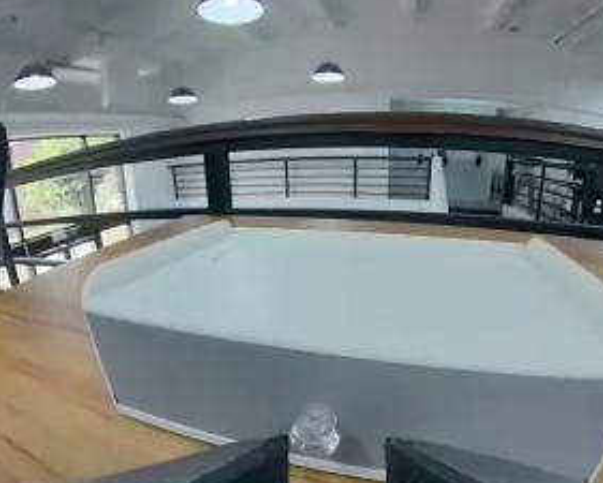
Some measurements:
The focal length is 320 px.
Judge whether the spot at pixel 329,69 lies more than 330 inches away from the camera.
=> No.
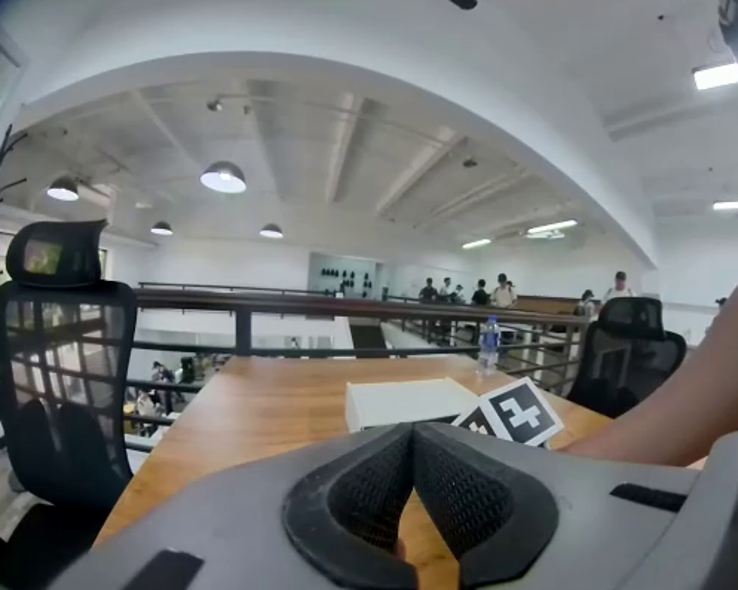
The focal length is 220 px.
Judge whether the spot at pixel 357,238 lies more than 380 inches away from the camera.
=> No.
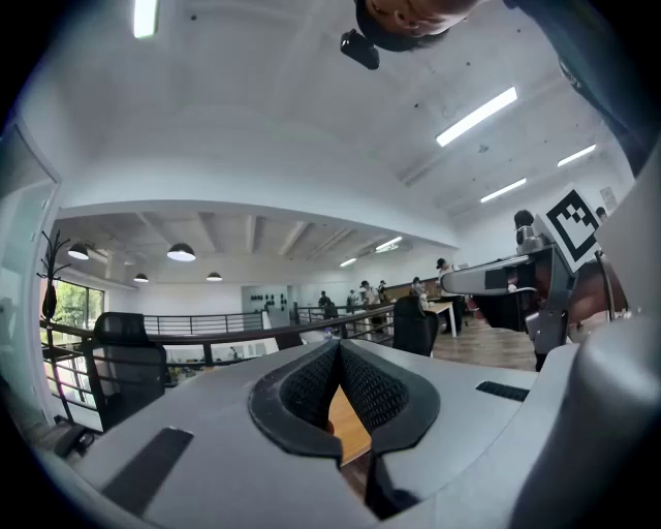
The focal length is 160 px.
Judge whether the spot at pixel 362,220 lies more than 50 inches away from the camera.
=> Yes.
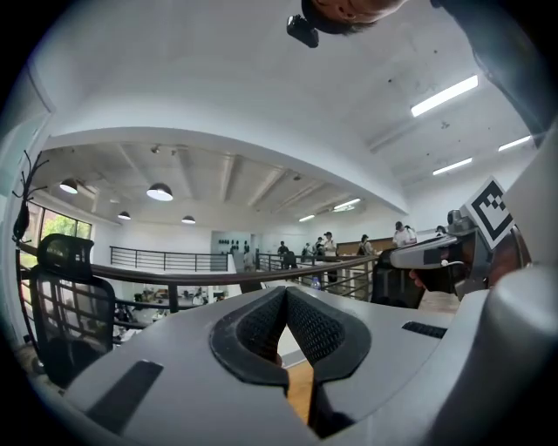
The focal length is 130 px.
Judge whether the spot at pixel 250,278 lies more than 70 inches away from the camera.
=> No.
